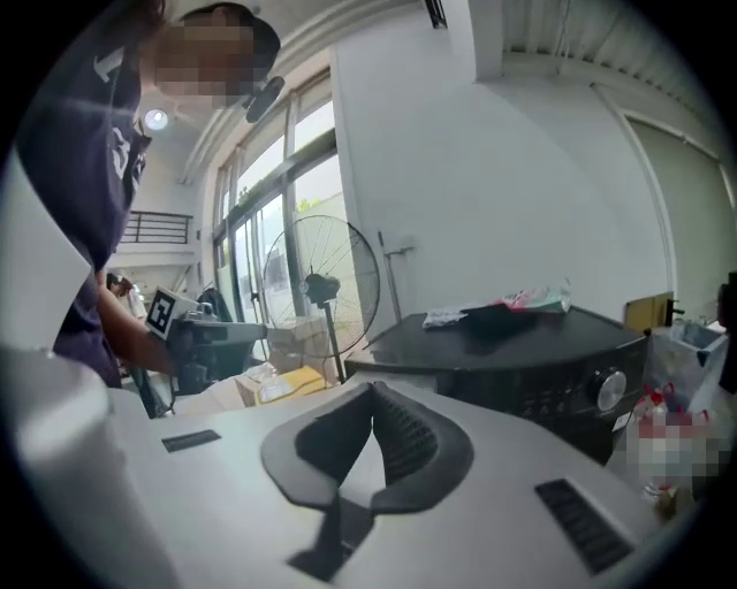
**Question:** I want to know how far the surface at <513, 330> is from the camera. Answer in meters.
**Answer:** Looks like 0.323 m.

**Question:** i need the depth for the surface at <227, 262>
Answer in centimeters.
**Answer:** Looks like 276.6 cm.

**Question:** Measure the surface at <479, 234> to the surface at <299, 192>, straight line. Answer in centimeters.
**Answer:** They're about 203.2 cm apart.

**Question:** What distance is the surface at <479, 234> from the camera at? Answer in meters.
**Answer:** Roughly 0.867 m.

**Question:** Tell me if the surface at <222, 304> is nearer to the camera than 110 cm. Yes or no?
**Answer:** no

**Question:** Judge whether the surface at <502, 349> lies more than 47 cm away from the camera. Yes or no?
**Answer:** no

